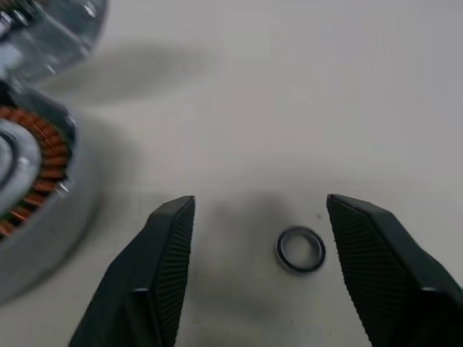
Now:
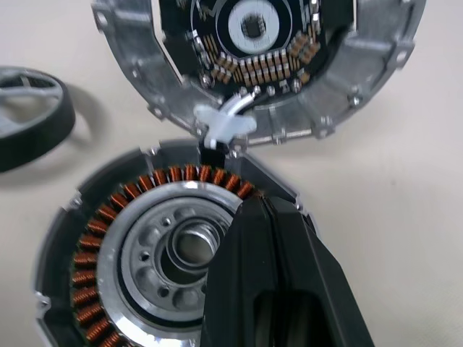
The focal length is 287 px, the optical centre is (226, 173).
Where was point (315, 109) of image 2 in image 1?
[64, 28]
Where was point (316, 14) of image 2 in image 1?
out of view
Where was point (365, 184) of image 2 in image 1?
[167, 108]
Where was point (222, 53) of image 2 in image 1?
out of view
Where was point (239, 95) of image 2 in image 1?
out of view
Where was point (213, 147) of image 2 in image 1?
out of view
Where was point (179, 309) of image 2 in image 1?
out of view
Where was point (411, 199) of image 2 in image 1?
[208, 112]
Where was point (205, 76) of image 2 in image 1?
out of view
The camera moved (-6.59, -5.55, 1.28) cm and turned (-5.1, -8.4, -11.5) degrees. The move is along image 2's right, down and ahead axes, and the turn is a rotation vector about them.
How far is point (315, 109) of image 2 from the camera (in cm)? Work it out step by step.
Match in image 1: (64, 28)
Lens distortion: small
Without the rotation = (64, 28) rotated by (5.1, 8.4, 11.5) degrees = (142, -21)
Parallax in x = 142 − 315 = -173 px
Pixels from centre = 142 − 226 = -84 px
Depth = (focal length × move right − pixels from centre × move ahead) ÷ parallax = (287 × (-6.59) − (-84) × 1.28) ÷ (-173) = (-1891.33 − (-107.52)) ÷ (-173) = -1783.81 ÷ (-173) = 10.3 cm
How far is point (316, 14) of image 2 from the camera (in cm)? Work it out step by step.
Match in image 1: out of view, so can't triangulate
Depth ≈ 8.4 cm
